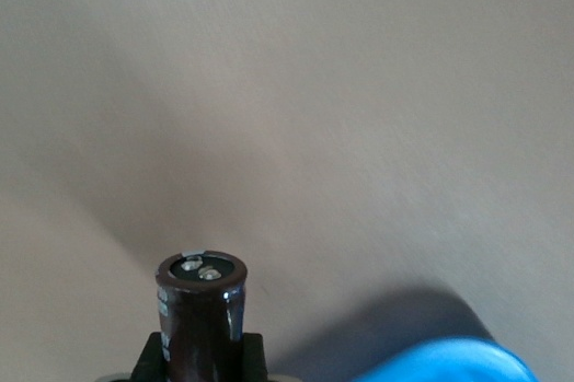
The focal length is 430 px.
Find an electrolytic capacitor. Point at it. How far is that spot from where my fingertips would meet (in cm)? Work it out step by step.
Where the fingertips would meet: at (204, 373), depth ≈ 16.4 cm
Electrolytic capacitor: at (202, 345), depth ≈ 12.8 cm
Forward = object depth - fingertip depth = 12.8 - 16.4 = -3.6 cm
Right of the fingertips ≈ 0.2 cm
Down from the fingertips ≈ -2.2 cm
Distance = sqrt(forward^2 + right^2 + down^2) = sqrt((-3.6)^2 + 0.2^2 + (-2.2)^2) = 4.2 cm
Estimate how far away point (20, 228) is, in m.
0.22
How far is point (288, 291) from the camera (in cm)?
21.9
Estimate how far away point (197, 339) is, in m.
0.13
